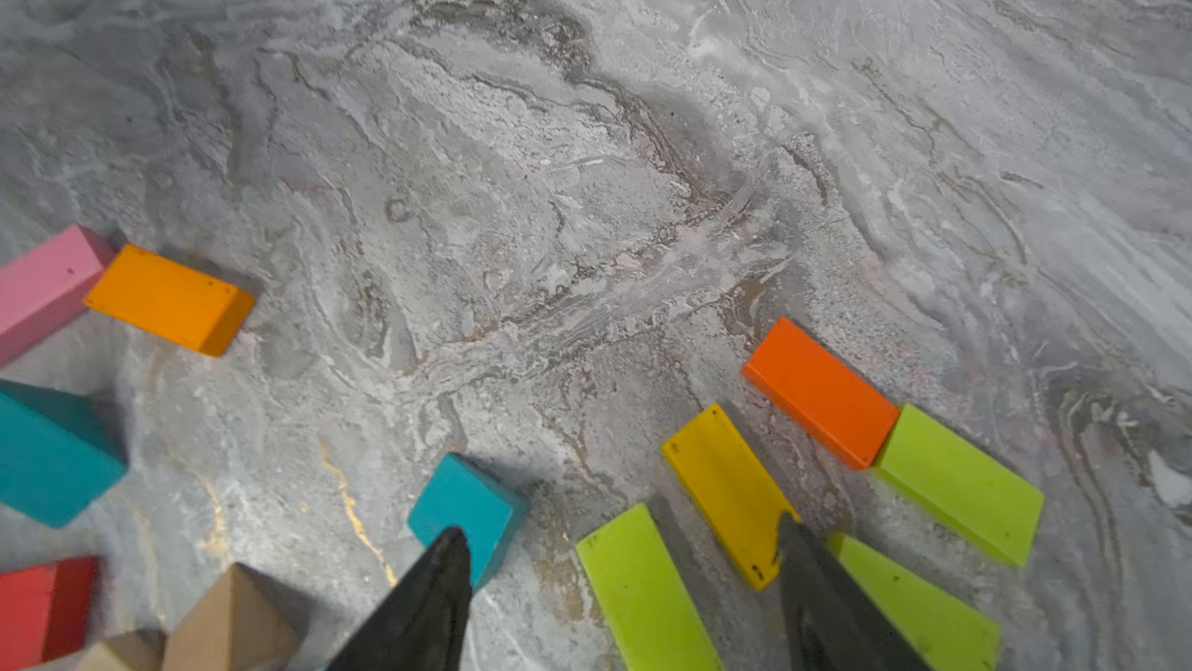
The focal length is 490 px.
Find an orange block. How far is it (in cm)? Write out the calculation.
Pixel: (794, 371)
Edge pixels: (799, 424), (846, 366)
Span in the image = √((846 - 799)² + (424 - 366)²) = 75 px
True span ≈ 3.2 cm
Distance = focal length × true span / span in the image = 490 × 3.2 / 75 = 20.9 cm
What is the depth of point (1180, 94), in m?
0.315
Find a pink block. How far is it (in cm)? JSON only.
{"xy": [76, 261], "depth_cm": 21.5}
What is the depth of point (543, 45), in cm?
29.3
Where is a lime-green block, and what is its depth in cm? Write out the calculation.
Pixel: (648, 606)
Edge pixels: (612, 632), (690, 597)
Span in the image = √((690 - 612)² + (632 - 597)²) = 85 px
True span ≈ 3.0 cm
Distance = focal length × true span / span in the image = 490 × 3.0 / 85 = 17.3 cm
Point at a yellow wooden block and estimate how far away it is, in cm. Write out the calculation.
Pixel: (735, 493)
Edge pixels: (706, 518), (769, 476)
Span in the image = √((769 - 706)² + (518 - 476)²) = 76 px
True span ≈ 2.9 cm
Distance = focal length × true span / span in the image = 490 × 2.9 / 76 = 18.7 cm
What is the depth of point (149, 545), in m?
0.186
